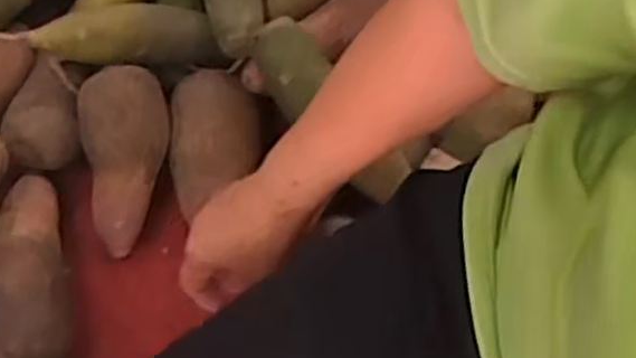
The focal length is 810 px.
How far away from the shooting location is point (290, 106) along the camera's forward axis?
0.692 metres

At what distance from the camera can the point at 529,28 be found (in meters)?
0.318

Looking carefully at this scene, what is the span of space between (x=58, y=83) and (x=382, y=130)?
39.0 centimetres

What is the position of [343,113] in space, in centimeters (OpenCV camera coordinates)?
(1.3, -3.7, 45.6)

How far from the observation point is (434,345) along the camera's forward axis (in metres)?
0.463

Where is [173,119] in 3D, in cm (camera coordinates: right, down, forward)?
(-13.0, -5.4, 71.4)

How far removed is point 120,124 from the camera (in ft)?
2.227

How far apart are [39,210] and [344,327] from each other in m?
0.351

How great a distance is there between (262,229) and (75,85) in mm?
306

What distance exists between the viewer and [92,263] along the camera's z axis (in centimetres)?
73.5

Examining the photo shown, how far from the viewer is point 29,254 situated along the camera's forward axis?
0.658 m

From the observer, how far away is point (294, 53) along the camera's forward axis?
67.7 centimetres

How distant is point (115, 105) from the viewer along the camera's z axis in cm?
67.3

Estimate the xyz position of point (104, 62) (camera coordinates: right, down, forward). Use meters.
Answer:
(-0.190, -0.104, 0.696)

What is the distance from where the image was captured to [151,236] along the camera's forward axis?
746mm

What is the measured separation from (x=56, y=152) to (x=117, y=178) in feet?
0.208

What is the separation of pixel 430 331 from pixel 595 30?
0.215 meters
